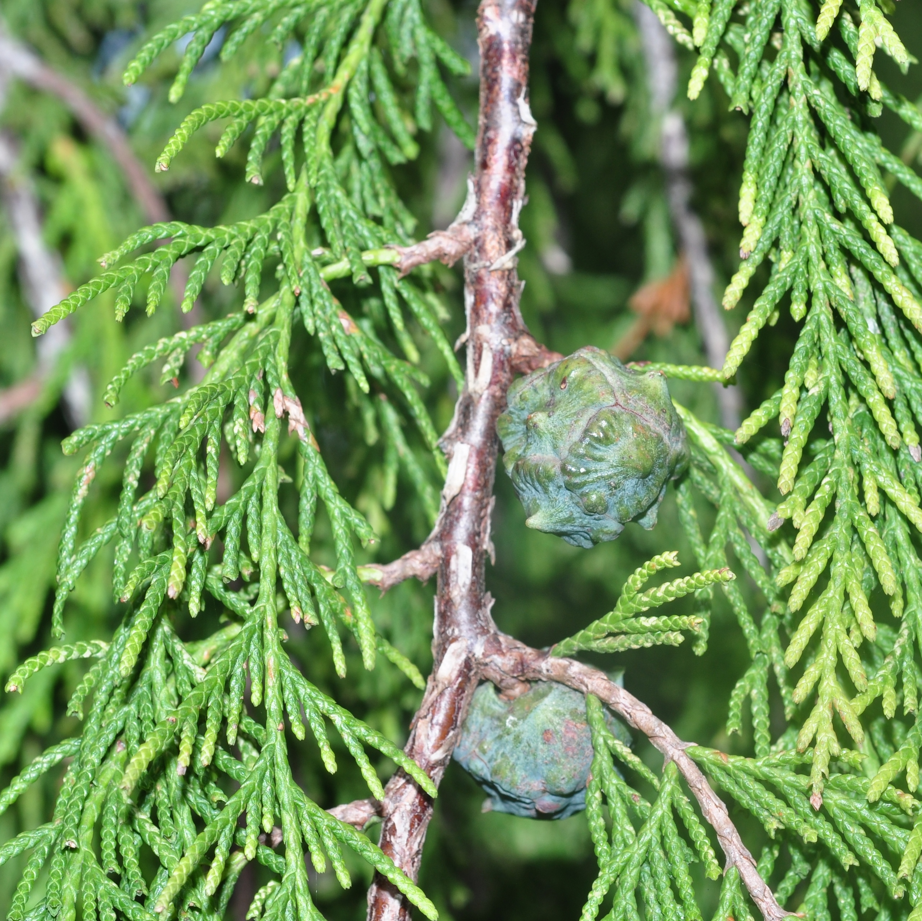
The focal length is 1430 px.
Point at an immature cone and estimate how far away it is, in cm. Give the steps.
Pixel: (590, 447)
Edges: (588, 546), (594, 349)
Size in pixels = √((594 − 588)² + (546 − 349)²) = 197 px
Physical size ≈ 1.5 cm
Distance = focal length × physical size ÷ size in pixels = 1430 × 1.5 ÷ 197 = 10.9 cm
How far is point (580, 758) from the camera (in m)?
0.108
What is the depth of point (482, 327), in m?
0.115
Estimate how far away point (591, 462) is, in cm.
10.3
